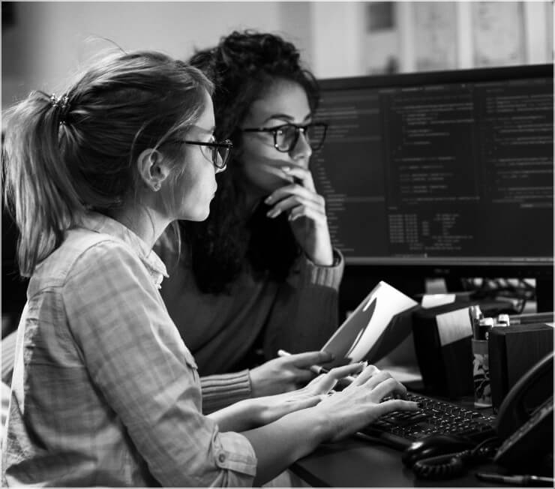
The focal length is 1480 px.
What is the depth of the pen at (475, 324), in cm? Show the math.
Edges: (472, 305), (478, 339)
Real span parallel to the image plane ≈ 5.9 cm
Span in the image = sqrt((478 - 472)^2 + (339 - 305)^2) = 35 px
Distance = focal length * real span / span in the image = 1480 * 5.9 / 35 = 249.5 cm
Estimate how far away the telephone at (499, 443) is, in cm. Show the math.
Edges: (407, 449), (553, 448)
Real span parallel to the image plane ≈ 21.2 cm
Span in the image = sqrt((553 - 407)^2 + (449 - 448)^2) = 146 px
Distance = focal length * real span / span in the image = 1480 * 21.2 / 146 = 214.9 cm
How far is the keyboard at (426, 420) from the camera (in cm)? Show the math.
Edges: (358, 435), (495, 418)
Real span parallel to the image plane ≈ 21.6 cm
Span in the image = sqrt((495 - 358)^2 + (435 - 418)^2) = 138 px
Distance = focal length * real span / span in the image = 1480 * 21.6 / 138 = 231.7 cm
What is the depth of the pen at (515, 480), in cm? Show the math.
Edges: (477, 478), (553, 482)
Real span parallel to the image plane ≈ 11.0 cm
Span in the image = sqrt((553 - 477)^2 + (482 - 478)^2) = 76 px
Distance = focal length * real span / span in the image = 1480 * 11.0 / 76 = 214.2 cm
